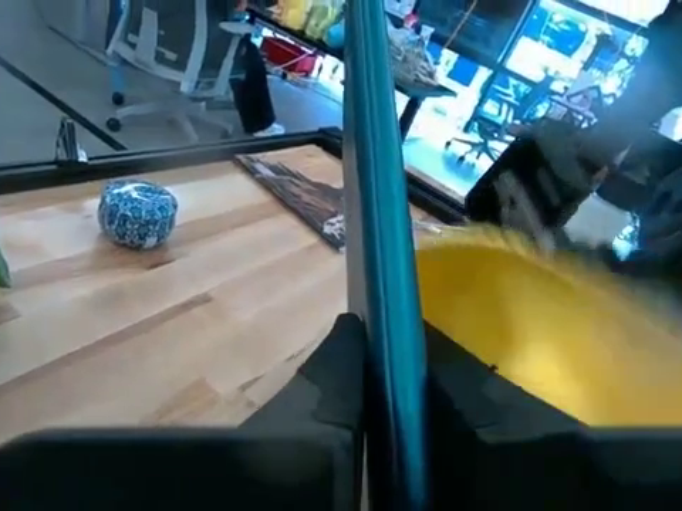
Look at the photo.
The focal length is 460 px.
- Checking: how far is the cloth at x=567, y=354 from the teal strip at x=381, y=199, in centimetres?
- 12.5 centimetres.
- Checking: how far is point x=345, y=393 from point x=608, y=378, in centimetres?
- 14.3 centimetres.
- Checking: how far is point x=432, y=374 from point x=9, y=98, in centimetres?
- 305.4 centimetres.
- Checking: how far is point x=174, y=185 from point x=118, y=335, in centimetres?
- 24.9 centimetres.
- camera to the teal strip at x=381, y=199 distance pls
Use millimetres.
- 88 millimetres.
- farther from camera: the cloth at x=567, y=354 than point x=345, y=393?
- Yes.
